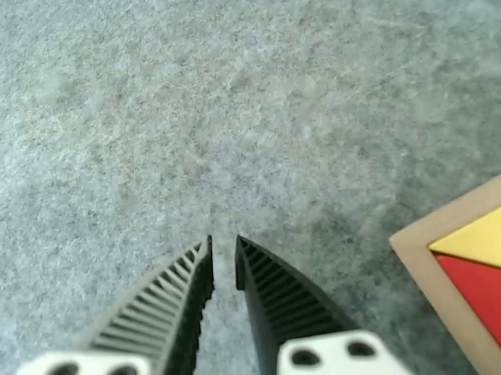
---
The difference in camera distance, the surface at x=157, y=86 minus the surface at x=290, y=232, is 3.3 cm.
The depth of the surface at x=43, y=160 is 19.5 cm.
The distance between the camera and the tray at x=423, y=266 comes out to 11.7 cm.
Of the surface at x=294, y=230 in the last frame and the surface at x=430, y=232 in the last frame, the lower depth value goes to the surface at x=430, y=232 in the last frame.
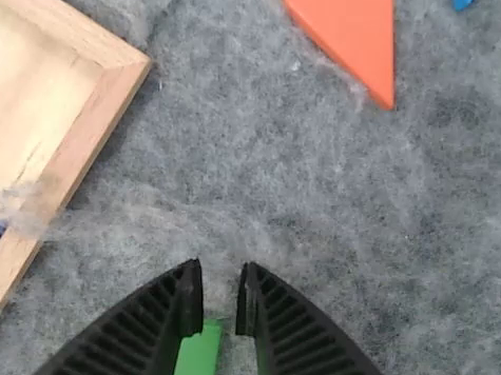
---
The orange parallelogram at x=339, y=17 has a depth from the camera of 15.6 cm.
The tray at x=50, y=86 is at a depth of 14.5 cm.
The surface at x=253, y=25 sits 15.8 cm from the camera.
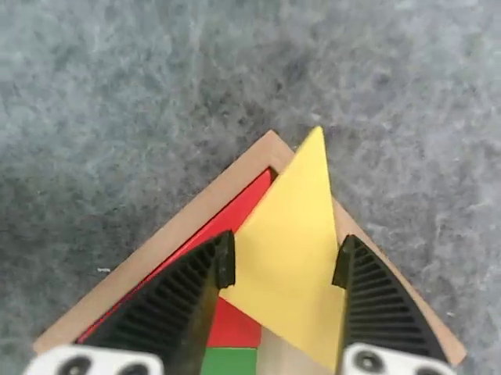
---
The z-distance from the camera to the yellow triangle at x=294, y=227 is 13.0 cm.
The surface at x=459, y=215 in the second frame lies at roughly 17.1 cm from the camera.
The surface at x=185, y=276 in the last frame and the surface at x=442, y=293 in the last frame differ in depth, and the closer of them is the surface at x=185, y=276 in the last frame.
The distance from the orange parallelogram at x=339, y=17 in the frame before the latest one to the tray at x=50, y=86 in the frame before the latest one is 9.3 cm.
